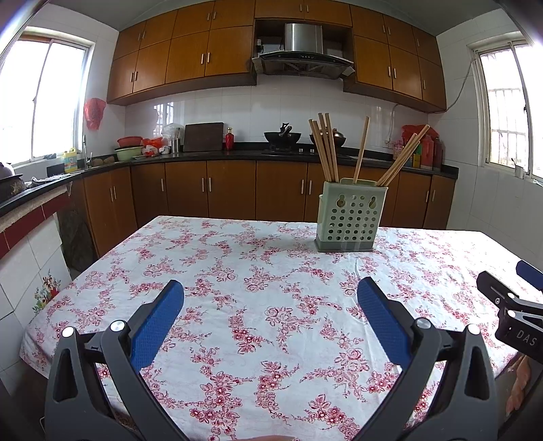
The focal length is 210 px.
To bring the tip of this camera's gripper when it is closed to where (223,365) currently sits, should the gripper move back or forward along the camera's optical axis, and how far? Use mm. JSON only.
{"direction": "forward", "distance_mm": 40}

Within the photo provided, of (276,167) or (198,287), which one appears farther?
(276,167)

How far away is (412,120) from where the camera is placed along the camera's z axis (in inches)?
70.12

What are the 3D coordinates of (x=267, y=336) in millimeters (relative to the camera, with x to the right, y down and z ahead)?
(-4, 132, 213)

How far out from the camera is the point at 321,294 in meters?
0.288

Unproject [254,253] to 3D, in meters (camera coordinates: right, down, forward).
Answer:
(-0.031, 0.063, 0.397)

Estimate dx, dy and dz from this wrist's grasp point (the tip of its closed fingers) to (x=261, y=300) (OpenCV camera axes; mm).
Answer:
(-13, 75, 142)

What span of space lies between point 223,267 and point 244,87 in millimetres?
2020

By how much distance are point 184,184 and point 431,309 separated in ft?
5.486

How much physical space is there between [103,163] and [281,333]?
232.2cm

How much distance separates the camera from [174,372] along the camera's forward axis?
0.495 feet

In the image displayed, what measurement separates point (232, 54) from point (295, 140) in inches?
37.82

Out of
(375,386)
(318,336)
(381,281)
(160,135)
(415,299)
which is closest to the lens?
(375,386)

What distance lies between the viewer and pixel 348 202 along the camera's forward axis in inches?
14.68

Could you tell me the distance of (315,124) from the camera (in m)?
0.295

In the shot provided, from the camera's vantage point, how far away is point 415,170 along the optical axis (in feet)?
4.730

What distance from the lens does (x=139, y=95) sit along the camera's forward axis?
5.125 ft

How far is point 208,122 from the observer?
1.868m

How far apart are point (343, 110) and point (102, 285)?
222.6 centimetres

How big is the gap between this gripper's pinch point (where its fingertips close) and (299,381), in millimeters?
125

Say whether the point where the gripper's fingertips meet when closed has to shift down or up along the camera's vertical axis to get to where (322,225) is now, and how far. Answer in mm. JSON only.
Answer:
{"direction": "up", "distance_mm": 25}

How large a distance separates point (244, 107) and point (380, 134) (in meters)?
1.441

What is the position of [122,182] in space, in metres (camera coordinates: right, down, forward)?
(-1.258, -0.321, 1.422)

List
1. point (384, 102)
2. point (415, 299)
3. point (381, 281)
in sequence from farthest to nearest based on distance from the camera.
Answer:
point (384, 102)
point (381, 281)
point (415, 299)

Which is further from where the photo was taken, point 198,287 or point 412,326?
point 198,287

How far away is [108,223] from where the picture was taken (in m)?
1.277
